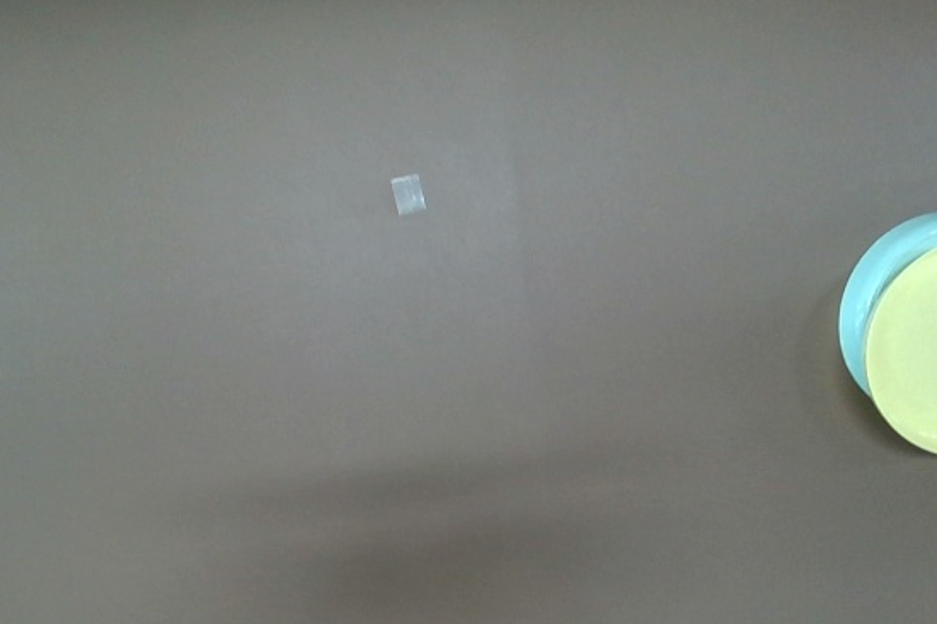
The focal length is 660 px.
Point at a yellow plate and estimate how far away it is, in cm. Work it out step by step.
Pixel: (920, 372)
Edges: (914, 261), (914, 444)
Apparent size = 444 - 261 = 183 px
Actual size ≈ 15.5 cm
Distance from the camera = focal length × actual size / apparent size = 660 × 15.5 / 183 = 55.9 cm
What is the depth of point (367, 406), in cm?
58.6
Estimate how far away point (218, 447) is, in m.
0.591
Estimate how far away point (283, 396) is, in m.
0.586
